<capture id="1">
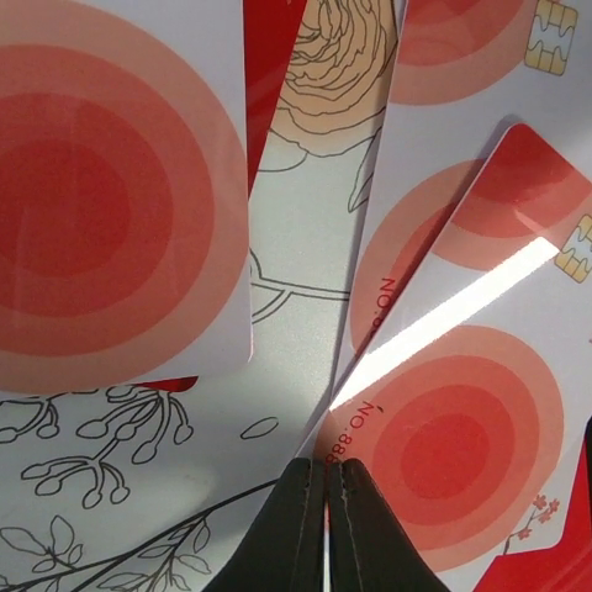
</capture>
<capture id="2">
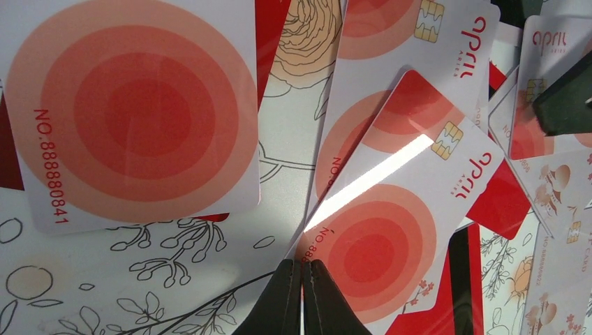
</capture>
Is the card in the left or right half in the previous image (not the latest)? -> Left.
